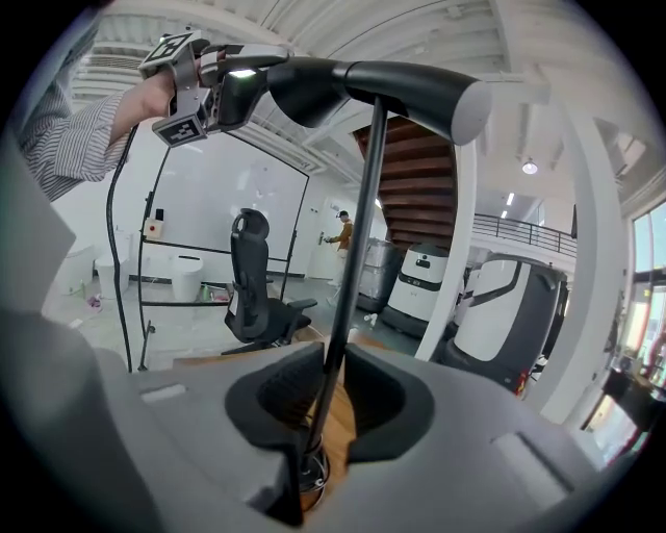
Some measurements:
Ranking point (324,156) and point (271,229) by depth, the farther comes out as point (324,156).
Measured from the camera, point (363,201) is 0.11 meters away.
Point (408,149) lies at roughly 1.61 meters from the camera.
In this image, the depth of point (233,207) is roughly 1.06 meters.
In camera coordinates, point (372,294) has a depth of 2.22 meters.
Point (241,188) lies at a distance from point (363,201) of about 1.33 meters.
By my estimate, point (241,188) is 1.06 meters from the camera.
